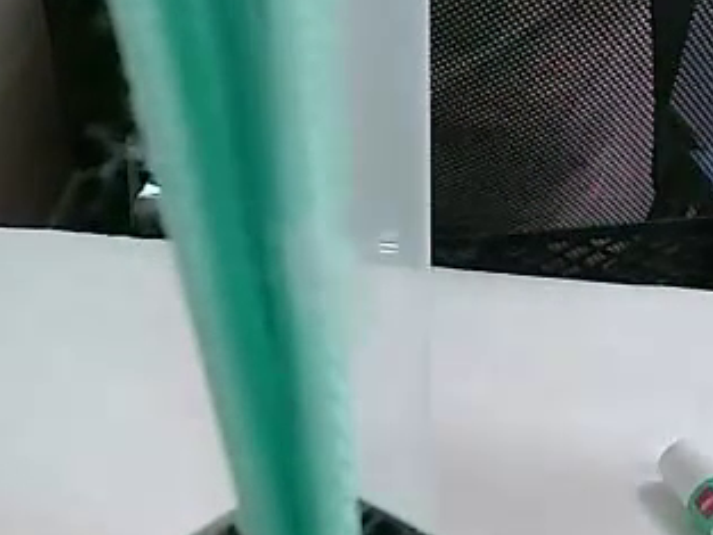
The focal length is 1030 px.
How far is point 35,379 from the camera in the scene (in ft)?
1.33

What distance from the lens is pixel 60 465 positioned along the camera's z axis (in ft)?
1.18

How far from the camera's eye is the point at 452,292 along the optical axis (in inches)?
19.25

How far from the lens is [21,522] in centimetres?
33.6

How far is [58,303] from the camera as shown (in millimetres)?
452

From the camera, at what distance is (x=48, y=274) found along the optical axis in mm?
472

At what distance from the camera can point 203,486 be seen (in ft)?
1.16

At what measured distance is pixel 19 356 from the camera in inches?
16.44
